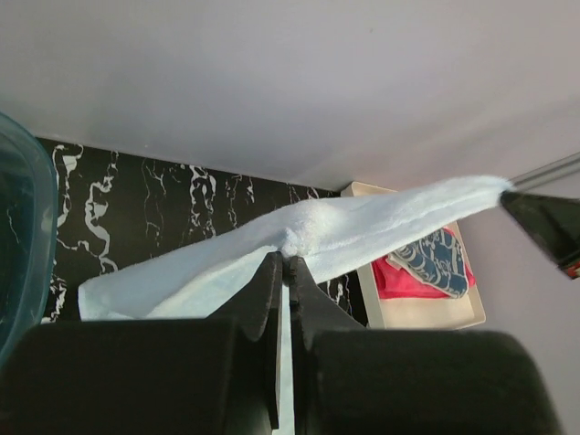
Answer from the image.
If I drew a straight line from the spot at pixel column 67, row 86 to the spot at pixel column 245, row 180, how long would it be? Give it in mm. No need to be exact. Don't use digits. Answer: Two hundred seventy-one millimetres.
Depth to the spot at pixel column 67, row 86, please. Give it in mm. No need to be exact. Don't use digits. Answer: Three hundred twenty-four millimetres.
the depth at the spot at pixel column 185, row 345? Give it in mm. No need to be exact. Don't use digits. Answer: Thirty-three millimetres.
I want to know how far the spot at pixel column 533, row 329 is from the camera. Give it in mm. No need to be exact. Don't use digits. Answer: Seven hundred thirty-eight millimetres.
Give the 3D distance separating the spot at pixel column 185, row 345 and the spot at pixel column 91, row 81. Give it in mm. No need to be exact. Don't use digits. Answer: Three hundred sixty-four millimetres.
